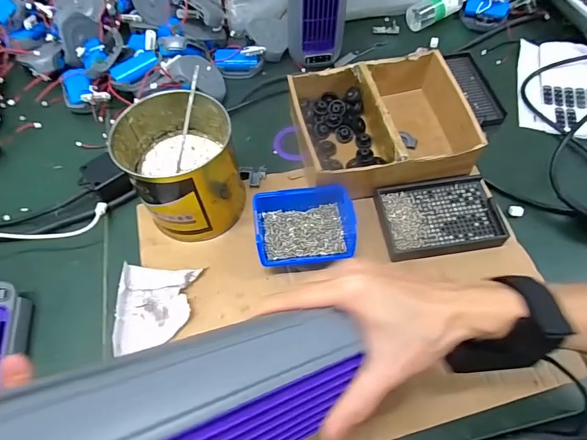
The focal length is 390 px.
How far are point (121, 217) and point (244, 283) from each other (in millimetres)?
179

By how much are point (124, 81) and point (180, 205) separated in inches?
9.64

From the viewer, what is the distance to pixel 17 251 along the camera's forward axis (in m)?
0.464

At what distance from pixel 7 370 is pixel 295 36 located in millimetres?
534

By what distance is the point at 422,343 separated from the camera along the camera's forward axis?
0.255 meters

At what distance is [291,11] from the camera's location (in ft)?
1.832

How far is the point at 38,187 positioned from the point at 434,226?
50.5 centimetres

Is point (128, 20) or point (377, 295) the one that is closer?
point (377, 295)

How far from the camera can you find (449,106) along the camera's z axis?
0.506 meters

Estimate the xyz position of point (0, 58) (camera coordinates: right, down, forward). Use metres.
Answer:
(-0.444, -0.245, 0.598)

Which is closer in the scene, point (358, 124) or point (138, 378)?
point (138, 378)

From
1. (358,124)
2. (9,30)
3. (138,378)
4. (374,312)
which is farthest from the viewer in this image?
(9,30)

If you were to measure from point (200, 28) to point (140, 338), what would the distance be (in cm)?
47.5

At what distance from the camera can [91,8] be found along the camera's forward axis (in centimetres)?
62.2

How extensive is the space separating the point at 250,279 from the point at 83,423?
0.913 ft

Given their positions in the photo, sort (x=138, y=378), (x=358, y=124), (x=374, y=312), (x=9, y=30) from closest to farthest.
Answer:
(x=138, y=378) < (x=374, y=312) < (x=358, y=124) < (x=9, y=30)

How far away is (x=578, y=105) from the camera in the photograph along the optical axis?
57.3 centimetres

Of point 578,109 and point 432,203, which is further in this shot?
point 578,109

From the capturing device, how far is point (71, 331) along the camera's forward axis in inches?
16.33

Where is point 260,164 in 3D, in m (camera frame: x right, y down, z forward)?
(-0.045, -0.075, 0.527)

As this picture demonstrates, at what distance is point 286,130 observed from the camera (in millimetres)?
555

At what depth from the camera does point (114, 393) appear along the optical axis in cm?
18.9

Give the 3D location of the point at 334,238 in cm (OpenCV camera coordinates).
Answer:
(4.7, 2.2, 45.3)
